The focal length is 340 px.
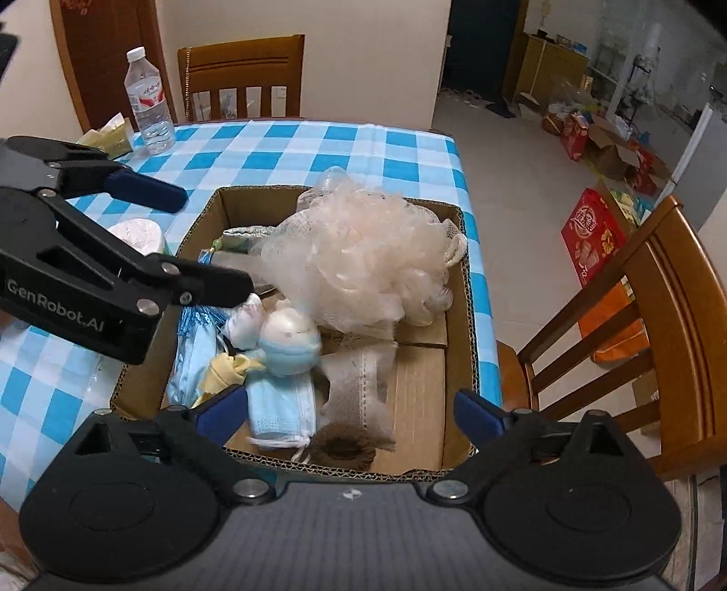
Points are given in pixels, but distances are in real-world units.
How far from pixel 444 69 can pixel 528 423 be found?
374.9cm

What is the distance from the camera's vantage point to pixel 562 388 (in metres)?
1.046

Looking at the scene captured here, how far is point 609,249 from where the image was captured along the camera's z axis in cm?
114.2

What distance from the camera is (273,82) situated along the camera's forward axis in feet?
2.470

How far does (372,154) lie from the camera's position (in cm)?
50.0

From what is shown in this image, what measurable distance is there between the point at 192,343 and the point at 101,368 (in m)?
0.138

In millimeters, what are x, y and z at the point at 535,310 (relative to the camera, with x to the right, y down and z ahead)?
(757, -8, 1262)

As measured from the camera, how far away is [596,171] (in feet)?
6.809

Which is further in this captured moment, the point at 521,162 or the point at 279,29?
the point at 521,162

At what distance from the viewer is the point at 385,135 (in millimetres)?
541

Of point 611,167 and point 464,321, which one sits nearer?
point 464,321

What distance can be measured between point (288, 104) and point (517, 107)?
3006 mm

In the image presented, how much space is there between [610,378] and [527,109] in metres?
3.314

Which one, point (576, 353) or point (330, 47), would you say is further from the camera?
point (330, 47)

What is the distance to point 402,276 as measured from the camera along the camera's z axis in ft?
0.736

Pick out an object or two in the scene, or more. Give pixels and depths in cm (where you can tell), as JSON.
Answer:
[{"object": "small round doll", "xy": [291, 341], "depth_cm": 22.8}, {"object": "yellow cloth", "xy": [227, 368], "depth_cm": 22.1}, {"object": "pale mesh bath pouf", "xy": [364, 255]}, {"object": "folded face mask", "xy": [282, 409], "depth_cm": 22.5}, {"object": "blue-checked table", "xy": [318, 146], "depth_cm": 50.9}, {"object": "white roll", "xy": [136, 234], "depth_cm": 24.8}]

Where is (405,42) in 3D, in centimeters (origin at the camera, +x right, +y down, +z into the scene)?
(29.4, -150.4, 143.0)

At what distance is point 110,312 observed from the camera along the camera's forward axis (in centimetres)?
7.2
